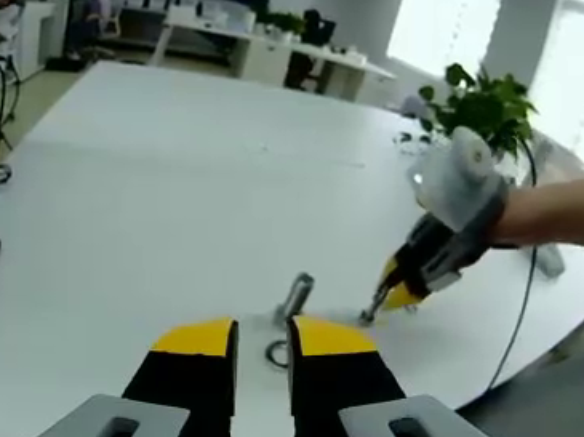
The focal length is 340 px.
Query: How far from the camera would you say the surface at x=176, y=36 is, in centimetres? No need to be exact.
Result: 467
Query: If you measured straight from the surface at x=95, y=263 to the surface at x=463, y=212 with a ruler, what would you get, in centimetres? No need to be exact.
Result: 38
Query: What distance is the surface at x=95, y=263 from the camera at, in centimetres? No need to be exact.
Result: 34
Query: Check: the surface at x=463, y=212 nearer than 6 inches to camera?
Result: No.
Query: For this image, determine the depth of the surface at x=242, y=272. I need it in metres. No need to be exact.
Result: 0.41
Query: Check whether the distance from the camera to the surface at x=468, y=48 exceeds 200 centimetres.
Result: Yes.
